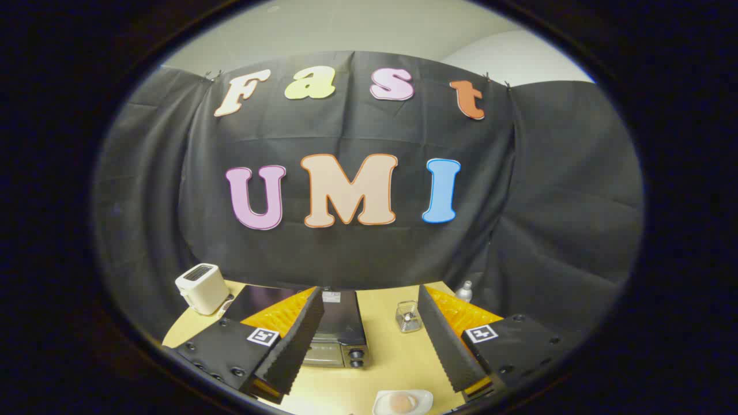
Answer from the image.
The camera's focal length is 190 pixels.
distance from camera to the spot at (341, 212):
71.9 cm.
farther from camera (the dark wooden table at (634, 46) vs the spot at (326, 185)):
No dark wooden table visible.
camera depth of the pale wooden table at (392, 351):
42.3 cm.
